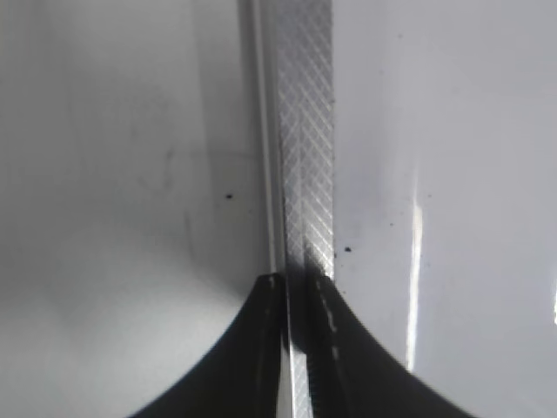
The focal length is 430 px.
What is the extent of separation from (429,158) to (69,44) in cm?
10.0

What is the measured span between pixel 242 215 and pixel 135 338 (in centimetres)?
4.6

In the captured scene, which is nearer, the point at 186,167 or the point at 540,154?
the point at 186,167

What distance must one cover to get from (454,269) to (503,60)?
2.62 inches

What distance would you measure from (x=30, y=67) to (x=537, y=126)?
143mm

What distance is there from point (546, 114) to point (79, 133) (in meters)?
0.137

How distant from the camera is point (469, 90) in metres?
0.127

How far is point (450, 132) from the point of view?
5.05 inches

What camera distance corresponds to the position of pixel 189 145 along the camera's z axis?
0.110 m

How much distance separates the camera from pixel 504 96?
13.1 cm

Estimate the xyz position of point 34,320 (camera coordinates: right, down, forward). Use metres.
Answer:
(-0.062, 0.032, 0.110)

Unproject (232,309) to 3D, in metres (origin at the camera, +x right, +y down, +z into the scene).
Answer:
(-0.014, 0.034, 0.127)

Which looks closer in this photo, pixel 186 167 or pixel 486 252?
pixel 186 167

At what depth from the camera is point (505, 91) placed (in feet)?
0.428

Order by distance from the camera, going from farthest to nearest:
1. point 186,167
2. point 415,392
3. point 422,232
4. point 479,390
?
point 479,390 → point 422,232 → point 186,167 → point 415,392

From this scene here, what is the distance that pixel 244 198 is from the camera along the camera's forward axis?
119mm

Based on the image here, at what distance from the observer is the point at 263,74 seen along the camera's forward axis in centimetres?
10.9

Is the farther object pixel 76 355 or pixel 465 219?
pixel 465 219

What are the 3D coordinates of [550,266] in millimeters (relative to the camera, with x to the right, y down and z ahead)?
(97, 25, 154)

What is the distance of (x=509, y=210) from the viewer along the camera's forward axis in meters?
0.142

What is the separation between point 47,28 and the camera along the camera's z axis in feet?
0.305

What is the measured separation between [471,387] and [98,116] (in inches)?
6.19

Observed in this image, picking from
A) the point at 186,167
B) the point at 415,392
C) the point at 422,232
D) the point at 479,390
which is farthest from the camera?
the point at 479,390
